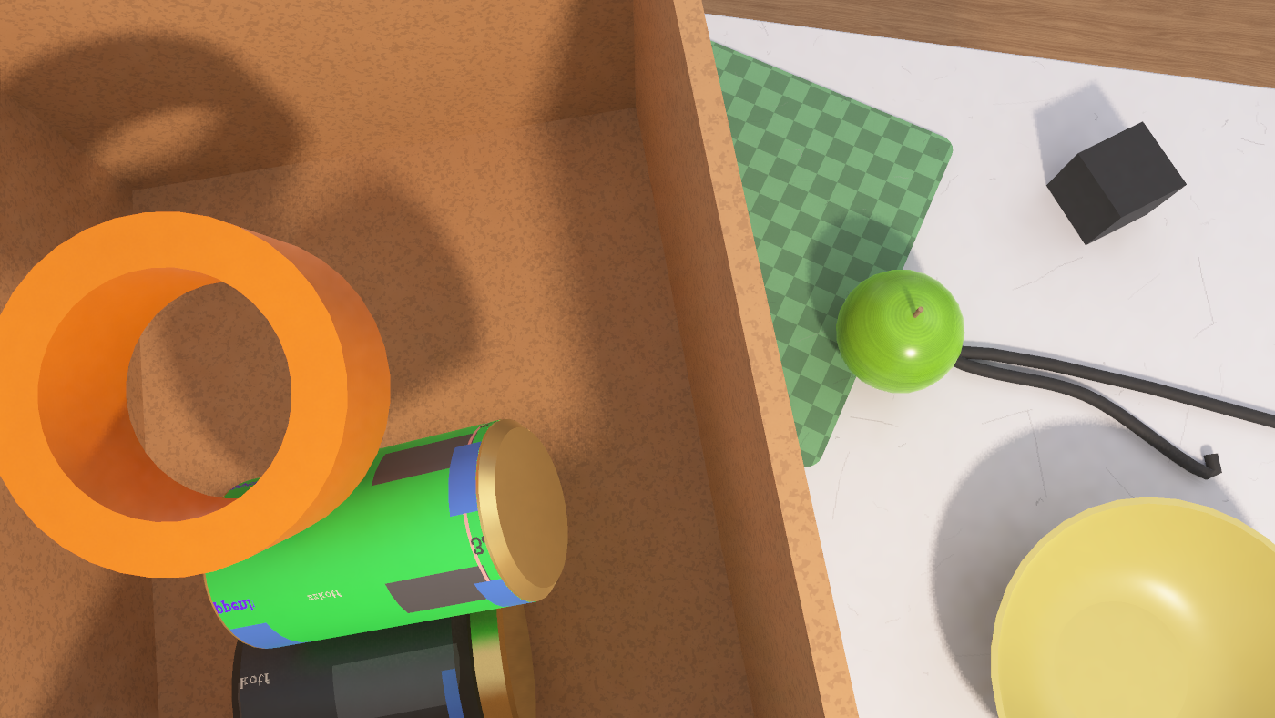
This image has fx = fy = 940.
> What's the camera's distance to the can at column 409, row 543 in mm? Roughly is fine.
approximately 314 millimetres
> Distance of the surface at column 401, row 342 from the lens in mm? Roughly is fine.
approximately 495 millimetres
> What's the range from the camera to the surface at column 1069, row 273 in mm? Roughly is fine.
approximately 506 millimetres
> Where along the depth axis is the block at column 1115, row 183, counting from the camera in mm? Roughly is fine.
approximately 475 millimetres
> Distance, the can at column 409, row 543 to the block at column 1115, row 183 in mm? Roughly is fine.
approximately 388 millimetres
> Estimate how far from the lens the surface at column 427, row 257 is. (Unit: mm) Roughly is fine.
approximately 506 millimetres
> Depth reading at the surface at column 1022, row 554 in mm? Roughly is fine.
approximately 471 millimetres
